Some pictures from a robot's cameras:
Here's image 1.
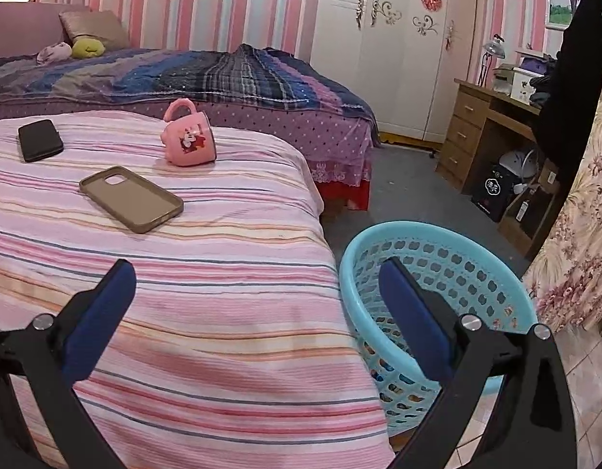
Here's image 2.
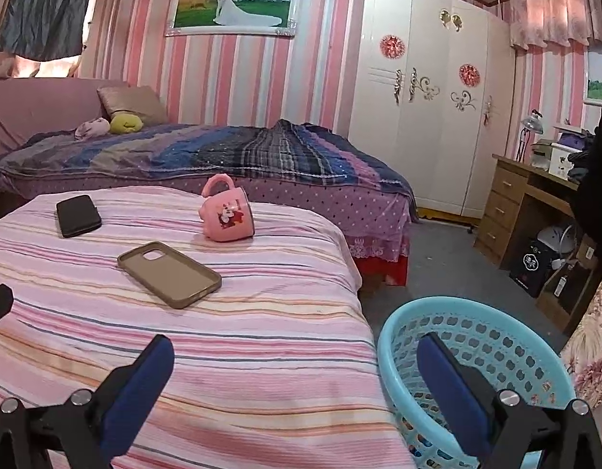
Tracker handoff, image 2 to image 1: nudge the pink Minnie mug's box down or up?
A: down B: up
B
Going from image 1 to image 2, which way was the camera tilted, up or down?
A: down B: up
B
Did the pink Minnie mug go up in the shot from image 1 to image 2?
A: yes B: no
B
